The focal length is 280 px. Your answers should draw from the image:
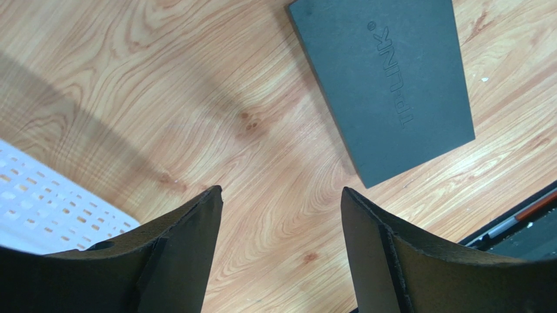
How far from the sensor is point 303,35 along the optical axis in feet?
0.612

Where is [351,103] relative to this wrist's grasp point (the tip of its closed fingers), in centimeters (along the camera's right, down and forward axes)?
(5.2, -6.0, 6.1)

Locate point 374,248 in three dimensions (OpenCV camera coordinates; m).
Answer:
(0.031, 0.031, 0.096)

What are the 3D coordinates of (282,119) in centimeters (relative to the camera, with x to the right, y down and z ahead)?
(0.0, -3.3, 23.7)

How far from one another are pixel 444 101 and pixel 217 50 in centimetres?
17.5

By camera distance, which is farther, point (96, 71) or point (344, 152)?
point (344, 152)

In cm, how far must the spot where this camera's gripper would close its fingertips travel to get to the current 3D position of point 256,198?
12.5

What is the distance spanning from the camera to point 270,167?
25.6 cm

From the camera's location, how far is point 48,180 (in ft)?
0.778

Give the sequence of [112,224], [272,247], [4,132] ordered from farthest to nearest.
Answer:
[272,247], [112,224], [4,132]

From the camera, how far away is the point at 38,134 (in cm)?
22.2

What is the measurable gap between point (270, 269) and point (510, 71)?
296 millimetres

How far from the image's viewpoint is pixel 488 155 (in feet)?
0.898

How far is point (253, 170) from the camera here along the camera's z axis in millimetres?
256

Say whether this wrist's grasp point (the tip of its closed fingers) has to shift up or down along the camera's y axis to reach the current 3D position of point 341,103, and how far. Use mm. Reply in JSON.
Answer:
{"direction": "up", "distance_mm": 60}

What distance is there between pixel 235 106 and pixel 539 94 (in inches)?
10.54

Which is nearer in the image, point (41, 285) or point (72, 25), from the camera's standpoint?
point (41, 285)

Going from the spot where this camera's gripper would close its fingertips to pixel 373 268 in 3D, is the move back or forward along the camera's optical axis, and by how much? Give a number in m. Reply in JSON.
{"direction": "back", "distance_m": 0.052}

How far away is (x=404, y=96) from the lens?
0.211 meters

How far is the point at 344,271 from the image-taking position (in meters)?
0.330

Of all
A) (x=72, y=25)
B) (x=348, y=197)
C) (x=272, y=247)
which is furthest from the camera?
(x=272, y=247)

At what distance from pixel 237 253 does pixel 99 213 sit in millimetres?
137

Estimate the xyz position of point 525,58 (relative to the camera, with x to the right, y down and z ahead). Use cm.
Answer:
(20.2, -8.4, 23.2)

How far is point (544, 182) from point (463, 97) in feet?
0.581

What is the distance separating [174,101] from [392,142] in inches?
6.95

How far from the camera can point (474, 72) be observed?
234 millimetres

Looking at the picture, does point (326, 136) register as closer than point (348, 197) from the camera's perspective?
No
